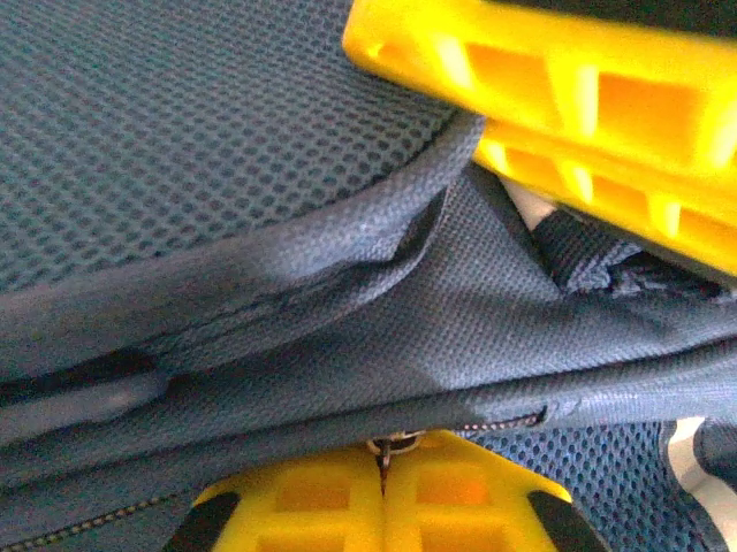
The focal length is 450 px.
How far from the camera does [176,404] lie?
0.247ft

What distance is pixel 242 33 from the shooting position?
0.088 meters

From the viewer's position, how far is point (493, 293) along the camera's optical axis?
0.095 meters

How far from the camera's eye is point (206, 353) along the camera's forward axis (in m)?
0.076

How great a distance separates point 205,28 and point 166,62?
12 millimetres

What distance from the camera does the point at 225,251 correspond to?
6.3cm

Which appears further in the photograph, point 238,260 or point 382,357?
point 382,357

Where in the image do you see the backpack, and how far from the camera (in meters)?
[230,127], 0.074 meters

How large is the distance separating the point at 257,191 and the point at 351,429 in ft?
0.141

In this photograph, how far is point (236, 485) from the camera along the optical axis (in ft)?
0.217

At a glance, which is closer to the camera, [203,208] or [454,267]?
[203,208]

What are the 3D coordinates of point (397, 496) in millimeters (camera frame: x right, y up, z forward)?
(5, -31, 63)

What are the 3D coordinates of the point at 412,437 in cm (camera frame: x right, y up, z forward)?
(0.8, -2.9, 8.0)

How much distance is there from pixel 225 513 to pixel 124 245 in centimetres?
3.9

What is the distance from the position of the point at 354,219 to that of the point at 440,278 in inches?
1.35

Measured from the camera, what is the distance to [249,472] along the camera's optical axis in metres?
0.070

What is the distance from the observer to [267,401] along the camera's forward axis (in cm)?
7.7
